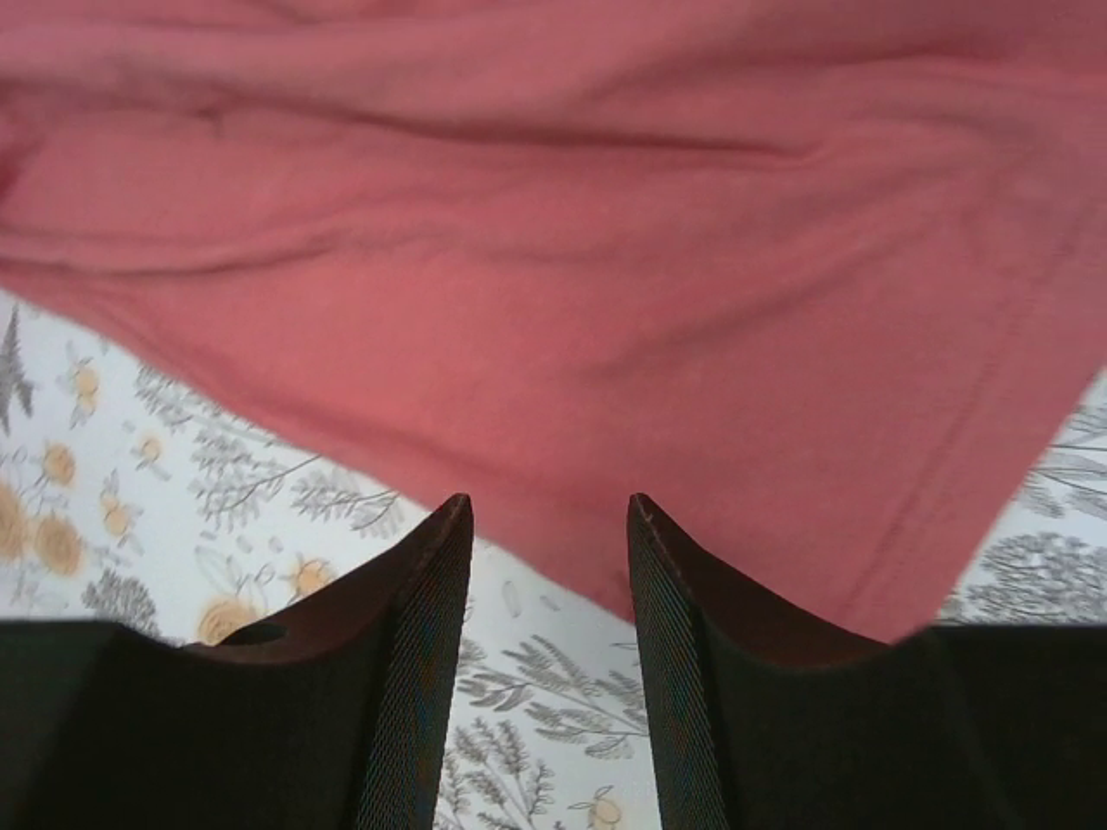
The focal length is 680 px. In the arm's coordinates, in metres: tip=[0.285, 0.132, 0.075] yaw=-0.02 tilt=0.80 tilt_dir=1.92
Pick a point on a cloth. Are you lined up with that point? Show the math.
Cloth: pixel (755, 263)
Going straight down, the gripper lands at: (621, 459)
Offset right in the picture ≈ 0.037 m
Offset up in the picture ≈ 0.057 m
Picture right, in the arm's axes = (cos(yaw), sin(yaw)) = (cos(-0.02), sin(-0.02)) = (1.000, -0.020)
Picture up, in the arm's axes = (-sin(yaw), cos(yaw)) = (0.020, 1.000)
Move = offset right × picture right + offset up × picture up = 0.037 × (1.000, -0.020) + 0.057 × (0.020, 1.000) = (0.038, 0.056) m
Goal = tip + move = (0.285, 0.132) + (0.038, 0.056) = (0.323, 0.188) m
Length of the move = √(0.038² + 0.056²) = 0.068 m
Lined up (within 0.02 m)? 0.068 ≥ 0.02, so no
